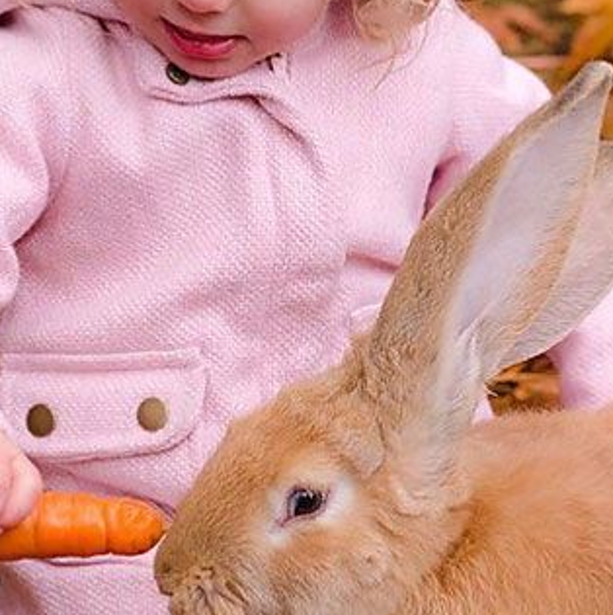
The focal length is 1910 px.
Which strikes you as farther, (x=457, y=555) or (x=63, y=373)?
(x=63, y=373)

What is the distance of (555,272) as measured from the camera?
8.14 feet

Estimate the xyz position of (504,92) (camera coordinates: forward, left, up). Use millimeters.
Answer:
(3256, -338, 367)

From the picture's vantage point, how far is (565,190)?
2394mm

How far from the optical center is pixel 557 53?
4.76m

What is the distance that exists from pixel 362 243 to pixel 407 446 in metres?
0.73

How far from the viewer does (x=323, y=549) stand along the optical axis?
7.70 feet

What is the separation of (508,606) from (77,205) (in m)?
0.98

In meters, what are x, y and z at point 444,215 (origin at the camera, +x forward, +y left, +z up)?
(2.30, -0.17, 0.11)

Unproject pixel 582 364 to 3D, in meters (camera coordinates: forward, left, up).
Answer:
(3.15, -0.46, -0.09)

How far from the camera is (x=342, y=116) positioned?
3042 mm

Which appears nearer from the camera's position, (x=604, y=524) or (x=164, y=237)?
(x=604, y=524)

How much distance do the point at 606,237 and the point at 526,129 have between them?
43 centimetres

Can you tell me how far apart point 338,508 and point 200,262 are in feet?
2.24

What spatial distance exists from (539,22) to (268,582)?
2.84 metres

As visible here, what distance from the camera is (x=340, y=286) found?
305 centimetres

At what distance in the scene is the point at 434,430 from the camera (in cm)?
237

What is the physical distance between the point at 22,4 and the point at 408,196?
2.28 feet

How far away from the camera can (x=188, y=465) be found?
114 inches

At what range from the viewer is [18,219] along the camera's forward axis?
2.88m

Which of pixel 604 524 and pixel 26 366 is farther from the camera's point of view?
pixel 26 366
